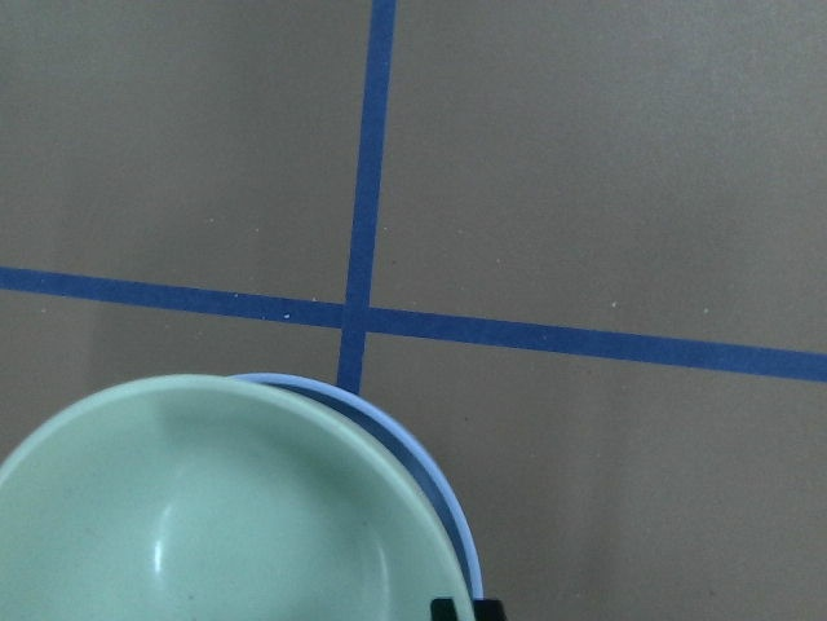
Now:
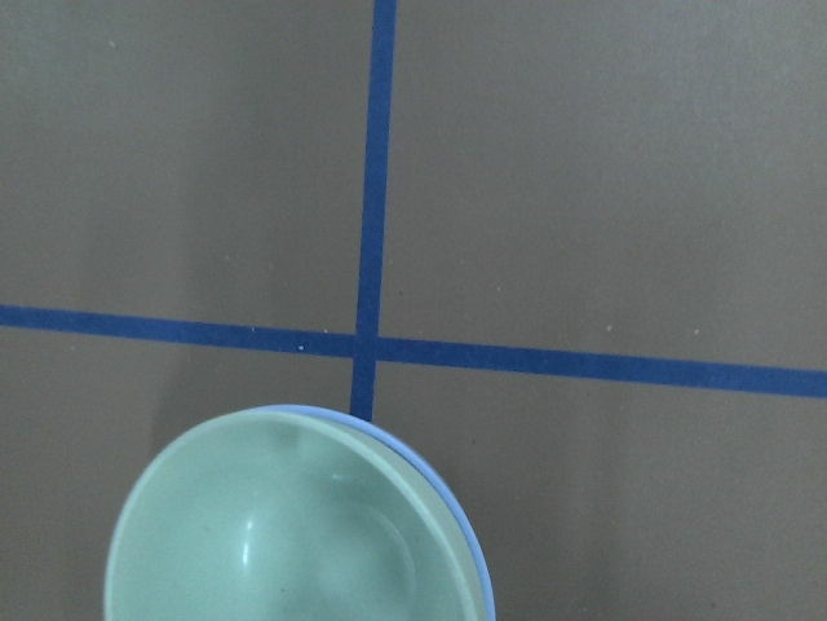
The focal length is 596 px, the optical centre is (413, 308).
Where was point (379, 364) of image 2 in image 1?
[369, 335]
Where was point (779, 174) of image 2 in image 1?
[798, 147]
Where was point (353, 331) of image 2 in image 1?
[342, 301]
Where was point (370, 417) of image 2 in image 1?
[357, 389]
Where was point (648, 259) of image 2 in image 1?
[657, 232]
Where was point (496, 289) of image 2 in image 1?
[496, 259]
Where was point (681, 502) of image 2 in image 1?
[683, 489]
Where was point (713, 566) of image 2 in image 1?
[714, 556]
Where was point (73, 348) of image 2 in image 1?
[43, 311]
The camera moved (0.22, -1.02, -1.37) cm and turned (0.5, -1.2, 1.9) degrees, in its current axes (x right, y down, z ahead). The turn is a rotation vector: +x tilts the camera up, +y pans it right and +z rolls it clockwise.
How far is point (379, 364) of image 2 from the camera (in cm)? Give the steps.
In image 1: (369, 335)
Lens distortion: small
With the camera's turn undone = (369, 335) rotated by (-0.5, 1.2, -1.9) degrees = (383, 341)
Shift in y = 341 - 364 = -23 px
Pixels from centre = 341 - 308 = 33 px
Depth = (focal length · move down - pixels from centre · move ahead) / shift = (596 · (-1.02) - 33 · (-1.37)) / (-23) = (-607.92 - (-45.21)) / (-23) = -562.71 / (-23) = 24.5 cm
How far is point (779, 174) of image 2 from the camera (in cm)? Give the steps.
In image 1: (798, 147)
Lens distortion: small
With the camera's turn undone = (798, 147) rotated by (-0.5, 1.2, -1.9) degrees = (809, 137)
Shift in y = 137 - 174 = -37 px
Pixels from centre = 137 - 308 = -171 px
Depth = (focal length · move down - pixels from centre · move ahead) / shift = (596 · (-1.02) - (-171) · (-1.37)) / (-37) = (-607.92 - 234.27) / (-37) = -842.19 / (-37) = 22.8 cm
